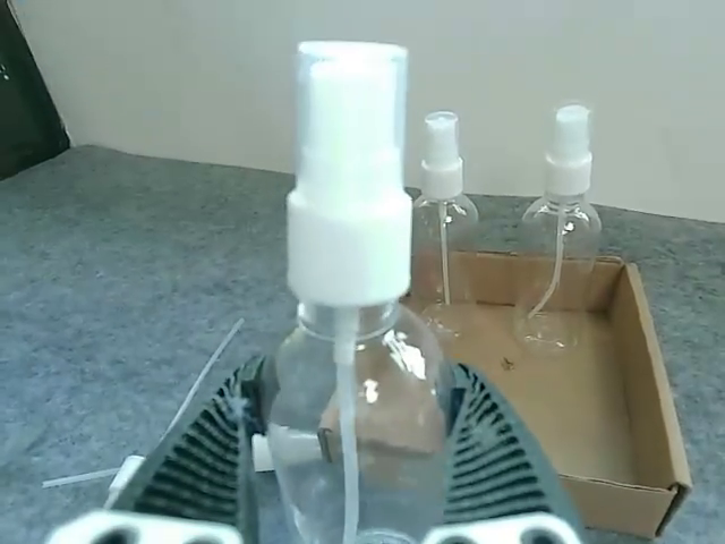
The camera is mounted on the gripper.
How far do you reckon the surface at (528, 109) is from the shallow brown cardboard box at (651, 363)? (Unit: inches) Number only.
9.9
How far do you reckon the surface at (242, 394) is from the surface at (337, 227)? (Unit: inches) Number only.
1.8
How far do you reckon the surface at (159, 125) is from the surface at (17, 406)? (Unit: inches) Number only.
15.6
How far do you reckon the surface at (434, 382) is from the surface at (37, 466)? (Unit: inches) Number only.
10.9
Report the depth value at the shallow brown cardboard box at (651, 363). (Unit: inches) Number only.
9.6
